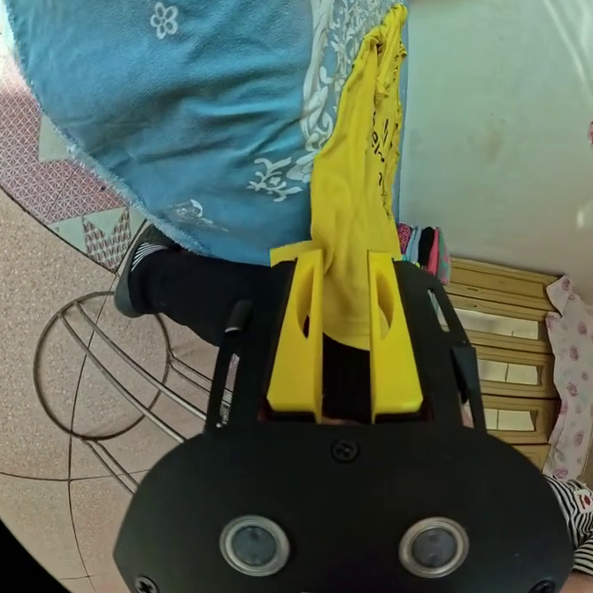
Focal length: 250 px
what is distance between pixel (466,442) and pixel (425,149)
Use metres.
They're about 1.74m apart.

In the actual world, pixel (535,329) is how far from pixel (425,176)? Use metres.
Straight line: 1.88m.

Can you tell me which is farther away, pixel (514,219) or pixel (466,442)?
Pixel (514,219), by depth.

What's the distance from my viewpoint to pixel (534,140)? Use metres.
Roughly 0.80m from the viewpoint.

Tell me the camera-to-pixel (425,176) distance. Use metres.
Roughly 1.47m from the viewpoint.

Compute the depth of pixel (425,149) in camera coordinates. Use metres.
Looks like 1.27m.

